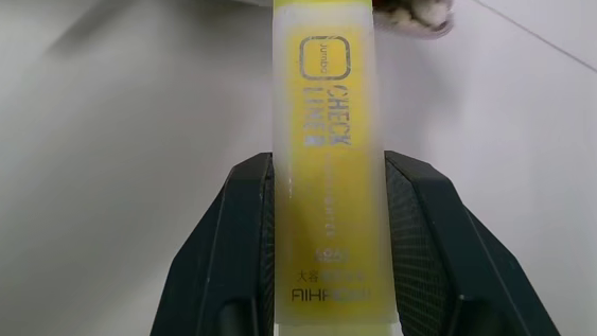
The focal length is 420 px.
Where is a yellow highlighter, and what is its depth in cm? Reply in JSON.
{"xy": [336, 311], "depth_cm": 8.1}
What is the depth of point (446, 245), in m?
0.064
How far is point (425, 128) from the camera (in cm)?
23.1
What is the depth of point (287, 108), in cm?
9.3
